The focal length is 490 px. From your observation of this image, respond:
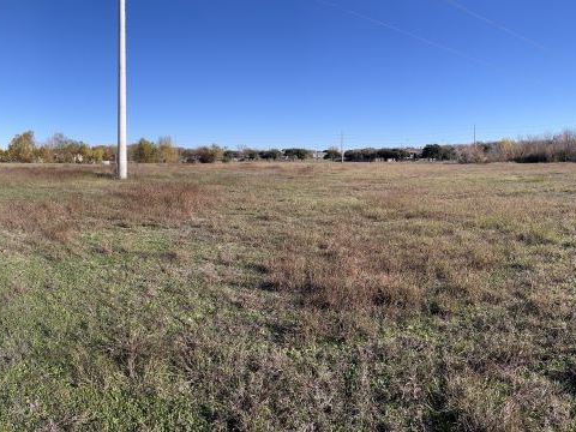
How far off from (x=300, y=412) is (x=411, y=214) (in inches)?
338

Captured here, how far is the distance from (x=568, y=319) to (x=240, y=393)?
2809mm

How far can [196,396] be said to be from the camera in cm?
293

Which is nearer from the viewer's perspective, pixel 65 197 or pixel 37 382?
pixel 37 382

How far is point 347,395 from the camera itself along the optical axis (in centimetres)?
297

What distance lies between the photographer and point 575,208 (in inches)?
445

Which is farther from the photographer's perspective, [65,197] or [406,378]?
[65,197]

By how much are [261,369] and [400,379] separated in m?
0.89

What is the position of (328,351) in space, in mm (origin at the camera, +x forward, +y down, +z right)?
(3539, 972, 287)

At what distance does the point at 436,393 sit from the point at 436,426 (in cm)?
31

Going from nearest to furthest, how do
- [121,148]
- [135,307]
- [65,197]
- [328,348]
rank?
[328,348], [135,307], [65,197], [121,148]

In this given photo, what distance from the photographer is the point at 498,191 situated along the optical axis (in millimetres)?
17014

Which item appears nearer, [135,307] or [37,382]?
[37,382]

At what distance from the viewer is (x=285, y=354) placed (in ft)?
11.4

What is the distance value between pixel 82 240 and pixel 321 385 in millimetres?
5985

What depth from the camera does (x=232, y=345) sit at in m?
3.62

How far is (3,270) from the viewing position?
5.74 m

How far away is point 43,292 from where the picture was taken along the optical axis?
4.90m

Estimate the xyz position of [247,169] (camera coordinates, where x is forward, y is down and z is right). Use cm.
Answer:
(4312, -408, -357)

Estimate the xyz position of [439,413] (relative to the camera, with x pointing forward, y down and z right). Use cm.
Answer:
(276, 110, 84)

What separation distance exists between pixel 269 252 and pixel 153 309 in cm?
280

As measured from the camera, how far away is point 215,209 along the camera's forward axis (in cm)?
1221

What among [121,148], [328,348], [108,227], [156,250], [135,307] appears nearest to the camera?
[328,348]
